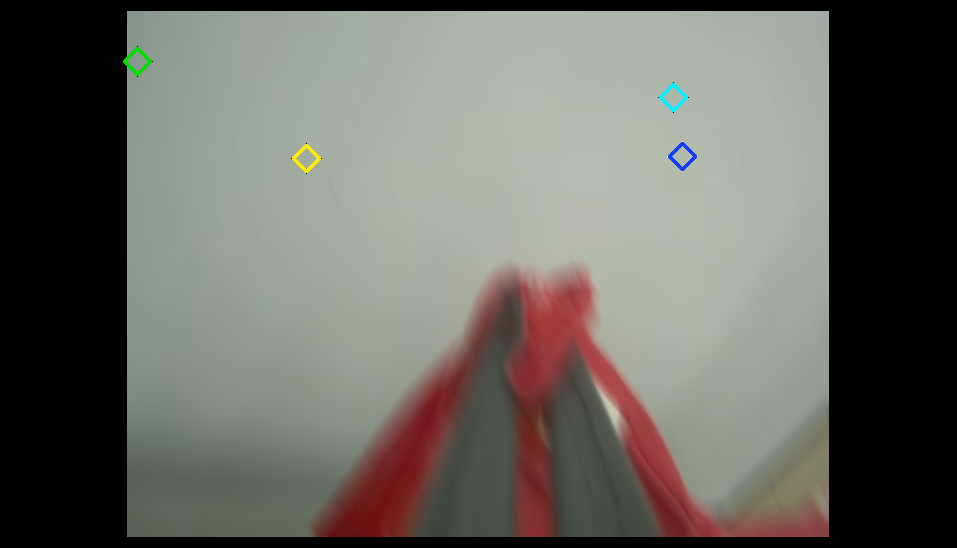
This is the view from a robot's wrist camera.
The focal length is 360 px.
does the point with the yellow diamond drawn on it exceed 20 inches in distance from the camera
no
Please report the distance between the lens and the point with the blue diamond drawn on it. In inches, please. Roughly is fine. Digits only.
17
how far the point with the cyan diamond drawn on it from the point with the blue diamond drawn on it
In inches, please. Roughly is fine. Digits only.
3
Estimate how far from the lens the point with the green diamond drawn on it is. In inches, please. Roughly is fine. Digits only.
11
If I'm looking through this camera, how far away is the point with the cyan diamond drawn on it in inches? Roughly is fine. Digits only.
16
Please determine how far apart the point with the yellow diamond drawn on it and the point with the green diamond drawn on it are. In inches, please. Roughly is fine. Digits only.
5
